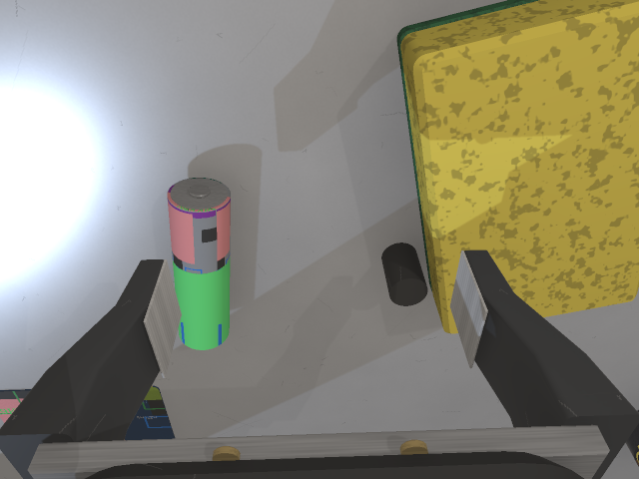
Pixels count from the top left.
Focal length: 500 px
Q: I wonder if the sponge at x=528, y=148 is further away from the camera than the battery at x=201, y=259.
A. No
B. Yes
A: A. No
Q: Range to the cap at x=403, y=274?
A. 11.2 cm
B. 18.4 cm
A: B. 18.4 cm
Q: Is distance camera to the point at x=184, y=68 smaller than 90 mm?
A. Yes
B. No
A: B. No
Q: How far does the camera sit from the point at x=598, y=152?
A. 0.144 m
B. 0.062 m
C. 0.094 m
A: A. 0.144 m
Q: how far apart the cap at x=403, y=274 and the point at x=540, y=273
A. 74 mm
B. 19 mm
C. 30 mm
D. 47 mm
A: D. 47 mm
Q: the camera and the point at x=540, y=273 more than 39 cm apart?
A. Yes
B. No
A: B. No
